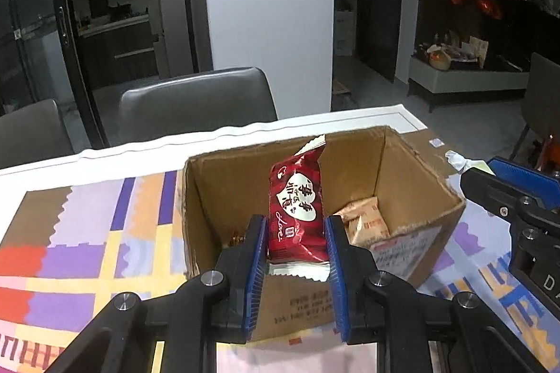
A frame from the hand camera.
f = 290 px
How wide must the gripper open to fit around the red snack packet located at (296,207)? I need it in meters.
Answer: 0.022m
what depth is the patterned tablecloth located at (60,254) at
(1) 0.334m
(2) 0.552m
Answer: 1
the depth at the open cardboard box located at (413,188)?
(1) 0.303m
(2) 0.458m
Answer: 1
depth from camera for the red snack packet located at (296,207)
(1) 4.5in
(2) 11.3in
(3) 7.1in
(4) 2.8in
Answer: 1
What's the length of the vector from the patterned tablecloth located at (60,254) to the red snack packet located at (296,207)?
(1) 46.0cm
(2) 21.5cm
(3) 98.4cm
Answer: 1
